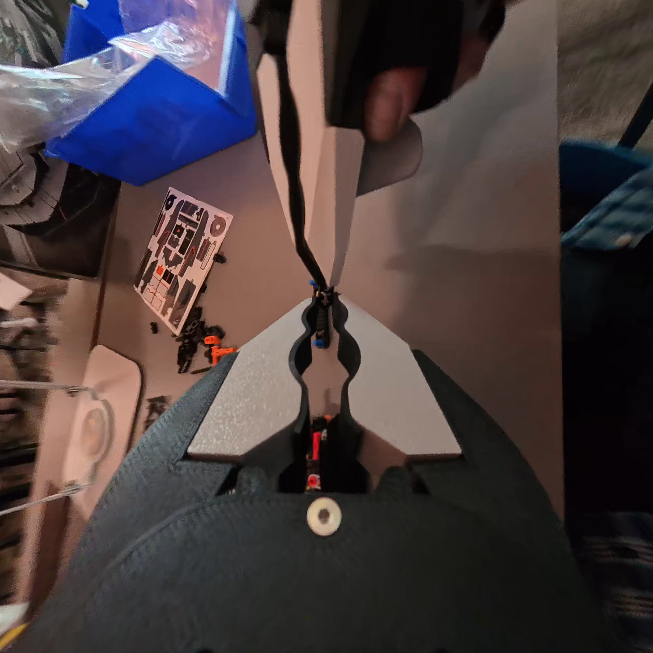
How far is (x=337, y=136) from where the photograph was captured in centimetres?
9.4

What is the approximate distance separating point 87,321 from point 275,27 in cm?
54.9

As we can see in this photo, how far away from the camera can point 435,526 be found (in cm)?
4.8

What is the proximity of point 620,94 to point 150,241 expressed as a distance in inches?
45.77

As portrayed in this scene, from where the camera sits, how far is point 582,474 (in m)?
0.140

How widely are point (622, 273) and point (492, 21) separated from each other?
131mm

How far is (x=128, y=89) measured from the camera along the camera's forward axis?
23.9 cm

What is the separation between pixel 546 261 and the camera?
0.498ft

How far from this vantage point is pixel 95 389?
16.48 inches

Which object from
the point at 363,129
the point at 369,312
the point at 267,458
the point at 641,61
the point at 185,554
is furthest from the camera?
the point at 641,61

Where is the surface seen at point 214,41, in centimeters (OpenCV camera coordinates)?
(-11.3, -28.6, 27.5)

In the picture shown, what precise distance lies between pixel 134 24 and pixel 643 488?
1.956ft

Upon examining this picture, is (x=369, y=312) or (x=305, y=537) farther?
(x=369, y=312)

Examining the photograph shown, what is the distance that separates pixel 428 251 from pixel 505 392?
0.324 feet

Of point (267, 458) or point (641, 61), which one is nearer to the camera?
point (267, 458)

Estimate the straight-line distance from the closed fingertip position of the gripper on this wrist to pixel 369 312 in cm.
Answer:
6.2

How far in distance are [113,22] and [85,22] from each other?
3.6 centimetres

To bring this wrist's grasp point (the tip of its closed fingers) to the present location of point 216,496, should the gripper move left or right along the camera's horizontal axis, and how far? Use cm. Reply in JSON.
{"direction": "left", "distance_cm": 2.3}

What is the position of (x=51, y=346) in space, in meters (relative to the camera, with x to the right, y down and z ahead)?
(-2.825, 0.201, 2.818)

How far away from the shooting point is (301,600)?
40mm

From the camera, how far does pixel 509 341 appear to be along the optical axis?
0.513ft

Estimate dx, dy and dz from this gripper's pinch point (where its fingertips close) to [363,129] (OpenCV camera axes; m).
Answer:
(0.013, -0.056, -0.052)

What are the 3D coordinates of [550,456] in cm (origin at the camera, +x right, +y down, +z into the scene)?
(11.6, 6.7, 14.1)

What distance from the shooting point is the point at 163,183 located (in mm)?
391

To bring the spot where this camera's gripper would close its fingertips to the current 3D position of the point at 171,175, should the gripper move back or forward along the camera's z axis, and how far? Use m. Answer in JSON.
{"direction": "forward", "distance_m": 0.229}

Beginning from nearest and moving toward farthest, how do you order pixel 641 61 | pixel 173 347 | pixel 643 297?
pixel 643 297 → pixel 173 347 → pixel 641 61

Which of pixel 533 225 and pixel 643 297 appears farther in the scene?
pixel 533 225
